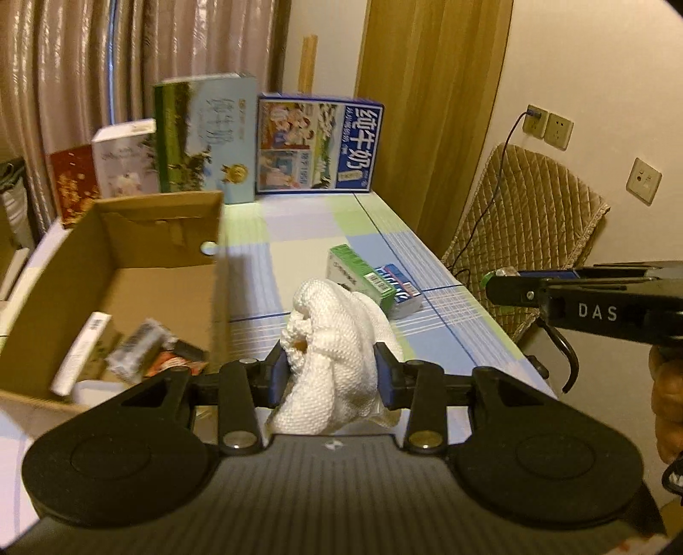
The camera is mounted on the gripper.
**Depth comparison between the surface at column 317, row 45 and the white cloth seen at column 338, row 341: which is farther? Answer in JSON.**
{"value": "surface at column 317, row 45"}

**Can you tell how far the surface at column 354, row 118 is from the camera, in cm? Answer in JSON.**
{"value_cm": 64.7}

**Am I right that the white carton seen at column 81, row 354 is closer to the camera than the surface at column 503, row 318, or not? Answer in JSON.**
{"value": true}

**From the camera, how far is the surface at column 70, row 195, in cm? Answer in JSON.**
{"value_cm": 47.7}

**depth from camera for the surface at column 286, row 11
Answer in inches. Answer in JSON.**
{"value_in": 42.8}

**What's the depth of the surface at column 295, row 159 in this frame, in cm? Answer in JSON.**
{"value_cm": 67.4}

